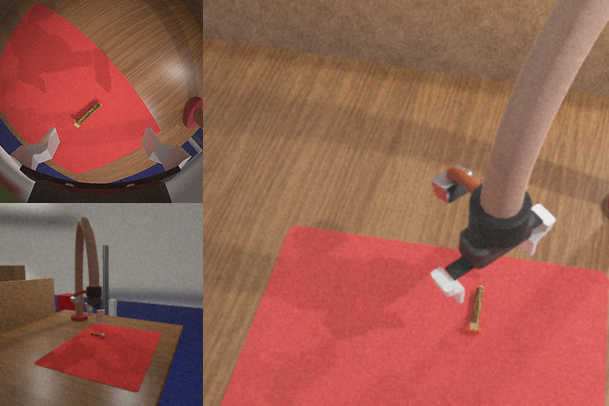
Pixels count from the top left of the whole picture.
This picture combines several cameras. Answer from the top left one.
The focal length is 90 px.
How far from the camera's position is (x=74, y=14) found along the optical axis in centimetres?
9.8

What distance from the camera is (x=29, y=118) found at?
16.7 centimetres

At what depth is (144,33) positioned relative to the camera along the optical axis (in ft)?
0.363

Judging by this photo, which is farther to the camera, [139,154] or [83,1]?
[139,154]

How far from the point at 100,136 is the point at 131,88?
11.4cm

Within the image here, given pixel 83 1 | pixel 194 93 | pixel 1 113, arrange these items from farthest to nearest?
pixel 1 113
pixel 194 93
pixel 83 1

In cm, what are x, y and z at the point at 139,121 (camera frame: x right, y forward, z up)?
(7.6, 16.6, -4.0)

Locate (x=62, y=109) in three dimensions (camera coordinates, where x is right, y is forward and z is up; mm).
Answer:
(-72, 157, -14)

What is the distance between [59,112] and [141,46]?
0.187m

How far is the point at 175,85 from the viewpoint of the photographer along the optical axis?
0.141m

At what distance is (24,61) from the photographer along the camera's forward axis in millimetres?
122

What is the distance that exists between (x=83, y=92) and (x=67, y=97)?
1.19 inches

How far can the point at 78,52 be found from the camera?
0.404 feet

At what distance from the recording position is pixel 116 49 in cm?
12.3

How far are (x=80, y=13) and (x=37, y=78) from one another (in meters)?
0.140

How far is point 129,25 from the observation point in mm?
107

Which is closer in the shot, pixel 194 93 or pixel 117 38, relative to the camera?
pixel 117 38
